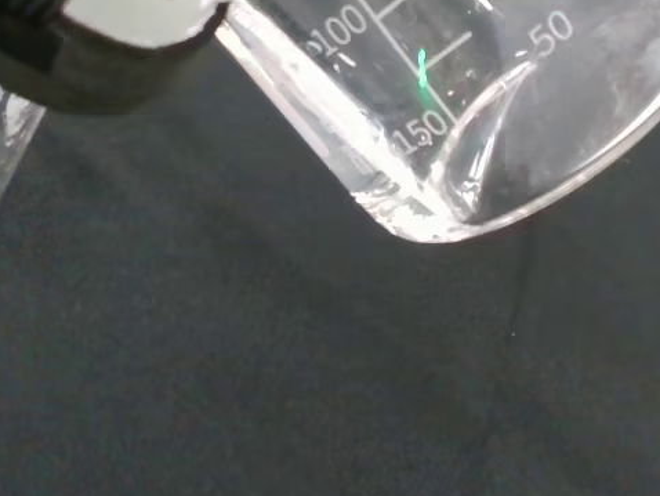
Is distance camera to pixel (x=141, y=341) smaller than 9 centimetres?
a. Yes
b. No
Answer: b
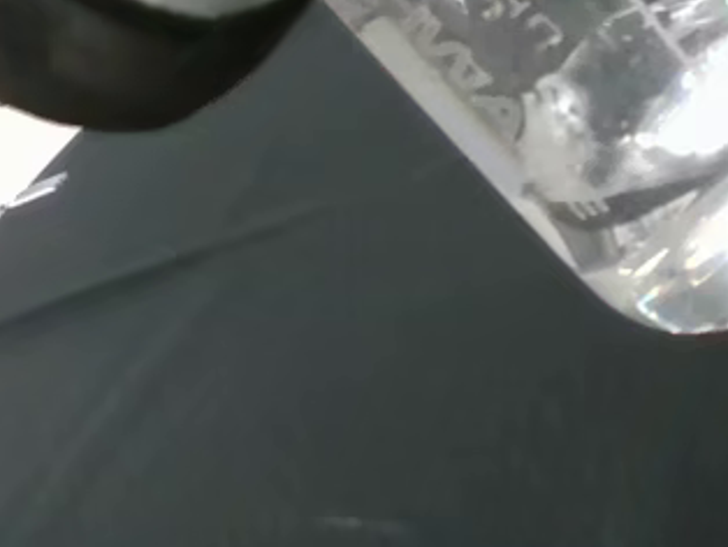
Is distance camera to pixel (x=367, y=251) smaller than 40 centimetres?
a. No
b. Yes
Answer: a
